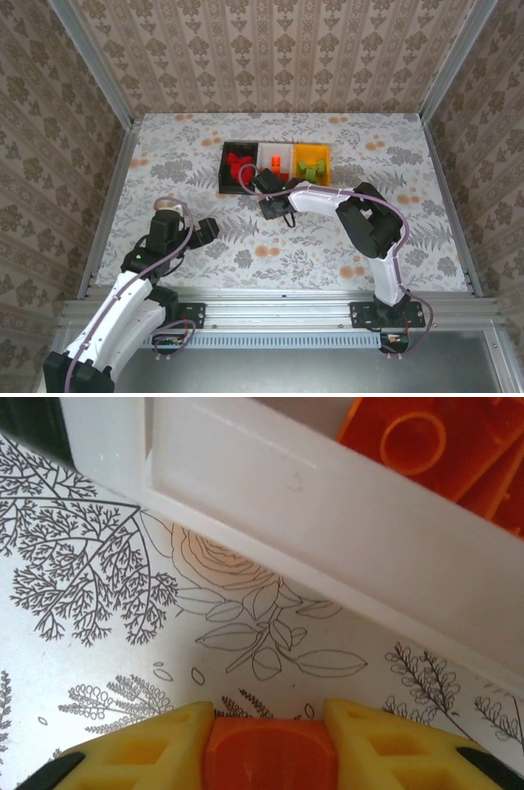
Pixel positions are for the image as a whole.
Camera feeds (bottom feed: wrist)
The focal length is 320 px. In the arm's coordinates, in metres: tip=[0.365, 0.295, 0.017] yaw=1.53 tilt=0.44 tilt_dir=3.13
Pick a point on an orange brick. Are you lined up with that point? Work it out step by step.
Orange brick: pixel (269, 763)
Going straight down, the gripper lands at: (268, 714)
Offset right in the image ≈ 0.000 m
Offset up in the image ≈ -0.007 m
Image right, in the arm's axes = (cos(yaw), sin(yaw)) = (cos(1.53), sin(1.53)) = (0.041, 0.999)
Image up, in the arm's axes = (-sin(yaw), cos(yaw)) = (-0.999, 0.041)
Move = offset right × image right + offset up × image up = 0.000 × (0.041, 0.999) + (-0.007) × (-0.999, 0.041) = (0.007, 0.000) m
Goal = tip + move = (0.365, 0.295) + (0.007, 0.000) = (0.372, 0.295) m
Length of the move = √(0.007² + 0.000²) = 0.007 m
Lined up (within 0.02 m)? 0.007 < 0.02, so yes
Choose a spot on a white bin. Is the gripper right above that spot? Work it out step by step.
White bin: pixel (328, 512)
Going straight down, the gripper lands at: (268, 714)
Offset right in the image ≈ 0.011 m
Offset up in the image ≈ 0.047 m
Image right, in the arm's axes = (cos(yaw), sin(yaw)) = (cos(1.53), sin(1.53)) = (0.041, 0.999)
Image up, in the arm's axes = (-sin(yaw), cos(yaw)) = (-0.999, 0.041)
Move = offset right × image right + offset up × image up = 0.011 × (0.041, 0.999) + 0.047 × (-0.999, 0.041) = (-0.047, 0.013) m
Goal = tip + move = (0.365, 0.295) + (-0.047, 0.013) = (0.318, 0.308) m
Length of the move = √((-0.047)² + 0.013²) = 0.049 m
Lined up (within 0.02 m)? 0.049 ≥ 0.02, so no
